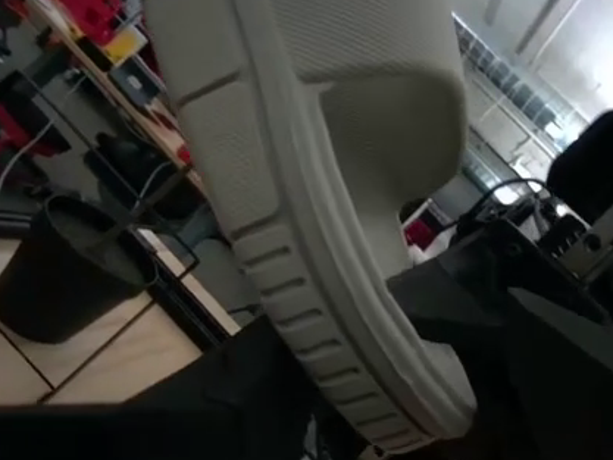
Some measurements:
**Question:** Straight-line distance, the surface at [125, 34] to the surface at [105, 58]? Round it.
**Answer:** My estimate is 26 centimetres.

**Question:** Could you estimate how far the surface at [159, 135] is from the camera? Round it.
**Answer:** About 214 centimetres from the camera.

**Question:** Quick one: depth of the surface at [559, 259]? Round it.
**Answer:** It's about 15 centimetres away.

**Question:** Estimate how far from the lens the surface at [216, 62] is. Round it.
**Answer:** I'd say 7 centimetres.

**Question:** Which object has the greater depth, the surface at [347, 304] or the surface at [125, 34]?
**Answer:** The surface at [125, 34] lies farther out.

